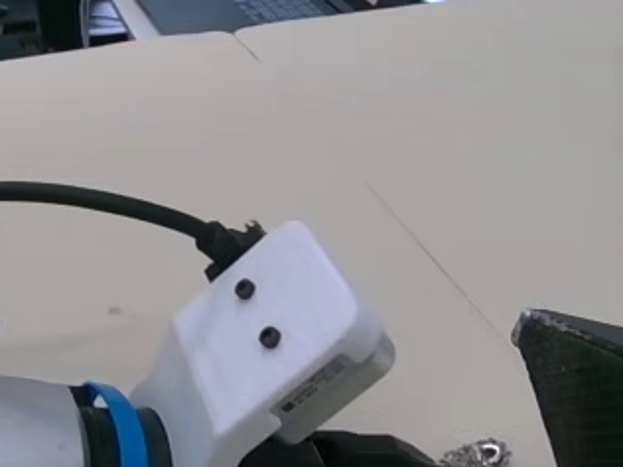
Q1. Work out how far point (249,428) is from the camera's viewpoint.
A1. 19.0 cm, roughly.

Q2. Give me the depth of point (249,253).
A2. Its depth is about 21.0 cm.

Q3. Point (22,373) vs point (403,444), which is nearer the lens?
A3. Point (403,444) is closest.

Q4. How far is point (584,373) from me, looking through this camera?
A4. Depth: 9.3 cm.

Q5. What's the depth of point (190,448) in this frame?
A5. About 19.7 cm from the camera.

